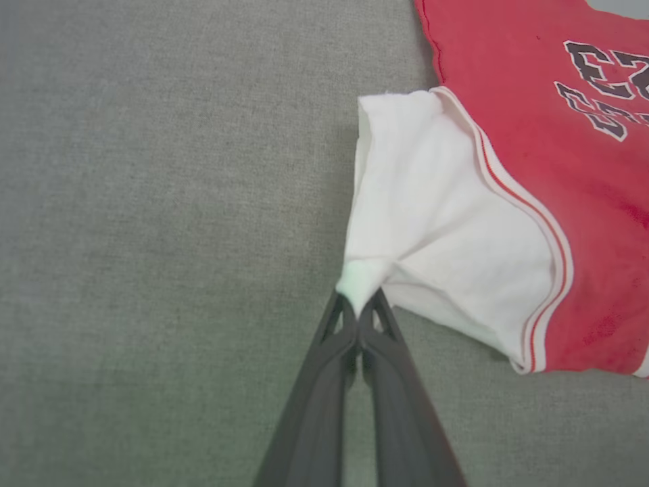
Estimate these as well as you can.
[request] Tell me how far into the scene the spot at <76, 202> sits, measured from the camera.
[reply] Its depth is about 16.6 centimeters.
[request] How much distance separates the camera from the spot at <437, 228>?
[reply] The camera is 14.1 centimeters from the spot at <437, 228>.
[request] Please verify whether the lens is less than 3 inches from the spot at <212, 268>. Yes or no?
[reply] No.
